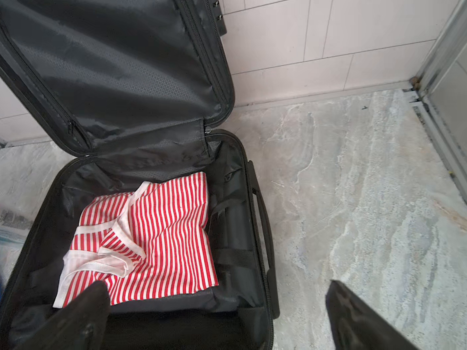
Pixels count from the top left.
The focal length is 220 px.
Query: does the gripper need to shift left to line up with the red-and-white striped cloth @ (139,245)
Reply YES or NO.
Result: YES
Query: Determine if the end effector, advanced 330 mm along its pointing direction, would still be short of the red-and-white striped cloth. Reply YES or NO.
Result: NO
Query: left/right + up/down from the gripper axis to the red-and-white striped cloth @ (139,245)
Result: 129 mm left, 223 mm down
